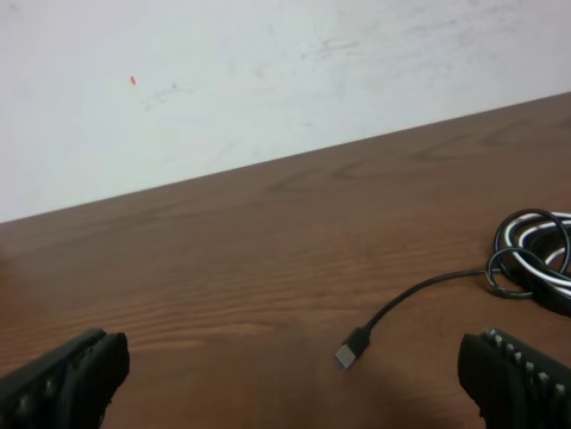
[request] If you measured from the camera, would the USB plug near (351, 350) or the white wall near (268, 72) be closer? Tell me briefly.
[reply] The USB plug, I think.
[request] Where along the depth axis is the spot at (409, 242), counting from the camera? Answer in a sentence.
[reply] Its depth is about 37.2 centimeters.
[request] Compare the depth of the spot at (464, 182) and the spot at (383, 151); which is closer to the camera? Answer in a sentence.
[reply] Pretty sure it's the spot at (464, 182).
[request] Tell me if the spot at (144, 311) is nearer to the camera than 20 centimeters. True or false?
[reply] False.
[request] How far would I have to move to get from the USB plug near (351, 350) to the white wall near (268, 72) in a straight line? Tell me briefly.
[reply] ~40.8 centimeters
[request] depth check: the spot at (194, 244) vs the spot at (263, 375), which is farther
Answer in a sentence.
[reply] I'd go with the spot at (194, 244).
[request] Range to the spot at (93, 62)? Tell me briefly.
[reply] Roughly 53.6 centimeters from the viewpoint.
